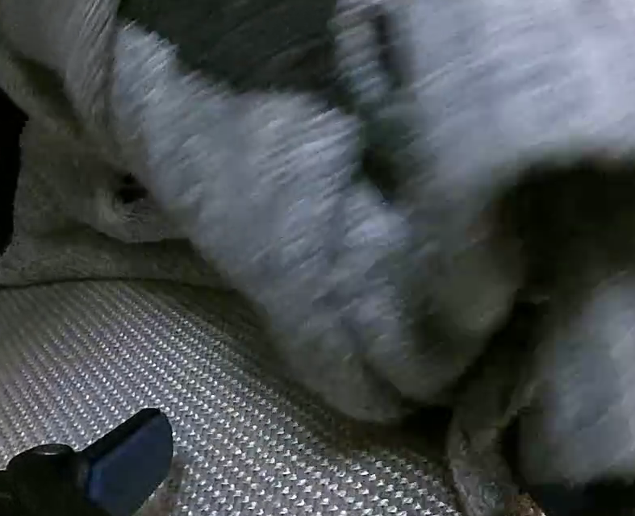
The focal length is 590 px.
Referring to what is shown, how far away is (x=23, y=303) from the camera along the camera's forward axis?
27.0 cm

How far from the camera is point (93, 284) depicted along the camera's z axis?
0.906 feet

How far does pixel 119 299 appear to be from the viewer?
26.1 centimetres

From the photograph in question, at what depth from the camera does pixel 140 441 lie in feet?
0.40

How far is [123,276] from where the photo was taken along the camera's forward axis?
10.68 inches

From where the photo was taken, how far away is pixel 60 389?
217mm

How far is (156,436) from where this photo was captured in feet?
0.43
